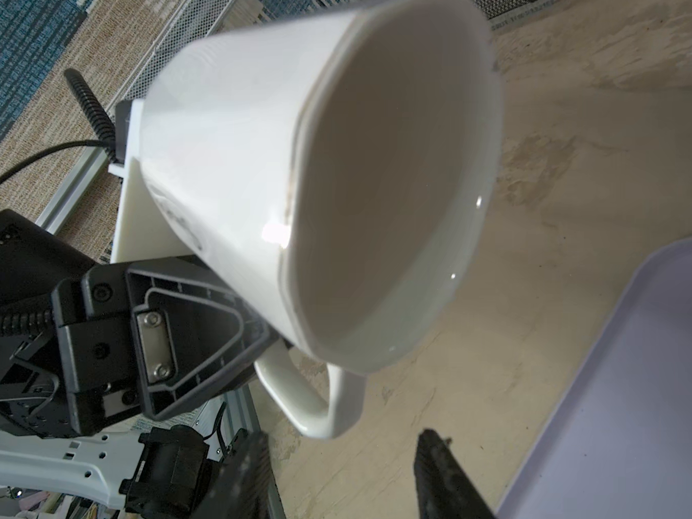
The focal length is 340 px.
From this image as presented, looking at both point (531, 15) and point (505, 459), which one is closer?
point (505, 459)

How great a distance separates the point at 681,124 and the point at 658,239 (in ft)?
0.325

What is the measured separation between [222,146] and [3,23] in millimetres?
712

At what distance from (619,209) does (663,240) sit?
4.1 cm

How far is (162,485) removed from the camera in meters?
0.375

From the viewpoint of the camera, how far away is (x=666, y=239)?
241mm

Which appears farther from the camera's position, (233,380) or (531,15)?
(531,15)

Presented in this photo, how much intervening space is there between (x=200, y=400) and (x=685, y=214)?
0.322 metres

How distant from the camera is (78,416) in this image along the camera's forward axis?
0.475ft

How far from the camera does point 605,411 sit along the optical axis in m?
0.219

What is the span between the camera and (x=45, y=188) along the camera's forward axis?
0.558m

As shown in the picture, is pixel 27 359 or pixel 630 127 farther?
pixel 630 127

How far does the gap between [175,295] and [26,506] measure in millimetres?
1555

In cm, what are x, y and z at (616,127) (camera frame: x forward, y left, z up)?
(31.2, -24.4, 11.1)

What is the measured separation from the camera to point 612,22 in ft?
1.244

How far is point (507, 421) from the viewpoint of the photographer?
0.263 metres

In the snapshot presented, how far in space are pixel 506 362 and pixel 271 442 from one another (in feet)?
1.131

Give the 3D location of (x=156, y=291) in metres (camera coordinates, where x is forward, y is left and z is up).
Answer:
(0.144, 0.079, -0.013)

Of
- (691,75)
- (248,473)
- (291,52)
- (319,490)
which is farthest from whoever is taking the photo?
(319,490)

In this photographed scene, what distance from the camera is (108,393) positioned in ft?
0.496

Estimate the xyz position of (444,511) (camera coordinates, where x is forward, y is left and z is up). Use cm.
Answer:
(7.1, -2.0, -4.8)

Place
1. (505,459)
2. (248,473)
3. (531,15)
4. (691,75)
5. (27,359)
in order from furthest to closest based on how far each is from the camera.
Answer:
(531,15), (691,75), (505,459), (27,359), (248,473)

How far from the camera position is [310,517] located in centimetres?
36.4
